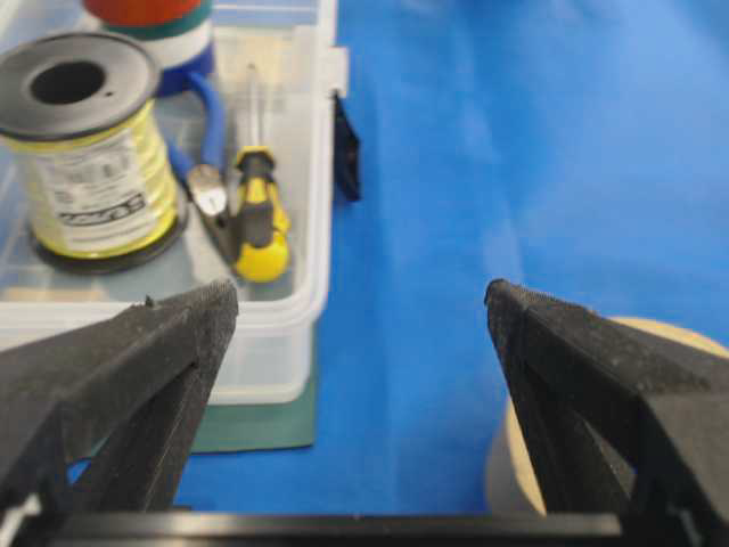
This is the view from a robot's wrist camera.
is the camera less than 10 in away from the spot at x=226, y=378 No.
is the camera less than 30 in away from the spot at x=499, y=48 Yes.
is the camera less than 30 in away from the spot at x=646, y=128 Yes.
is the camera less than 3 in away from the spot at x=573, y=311 No.
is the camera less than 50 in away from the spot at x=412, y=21 Yes.
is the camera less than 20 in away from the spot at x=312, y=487 Yes.
